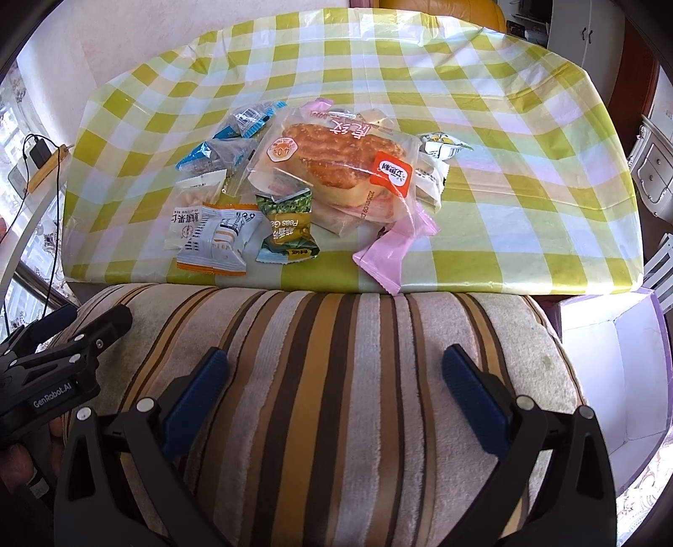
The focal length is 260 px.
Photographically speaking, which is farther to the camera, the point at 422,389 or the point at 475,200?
the point at 475,200

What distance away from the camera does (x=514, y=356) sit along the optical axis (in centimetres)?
10.4

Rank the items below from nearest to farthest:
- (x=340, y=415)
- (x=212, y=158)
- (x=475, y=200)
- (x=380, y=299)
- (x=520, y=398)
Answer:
(x=520, y=398) < (x=340, y=415) < (x=380, y=299) < (x=475, y=200) < (x=212, y=158)

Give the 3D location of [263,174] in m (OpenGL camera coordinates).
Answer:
(-0.049, 0.069, -0.160)

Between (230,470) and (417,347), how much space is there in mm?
94

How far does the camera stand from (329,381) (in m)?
0.10

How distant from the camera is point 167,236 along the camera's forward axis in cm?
21.6

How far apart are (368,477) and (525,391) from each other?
0.262 ft

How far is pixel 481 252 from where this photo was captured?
0.600 feet

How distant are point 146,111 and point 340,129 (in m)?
0.46

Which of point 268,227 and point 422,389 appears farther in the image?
point 268,227

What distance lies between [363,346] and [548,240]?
21.3cm

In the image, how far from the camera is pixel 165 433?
0.175 ft

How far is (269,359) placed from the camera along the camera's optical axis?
109mm

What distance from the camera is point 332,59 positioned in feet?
1.31

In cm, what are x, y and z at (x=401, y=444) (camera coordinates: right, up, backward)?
(2.3, -5.8, -7.5)

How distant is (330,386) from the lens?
0.318ft
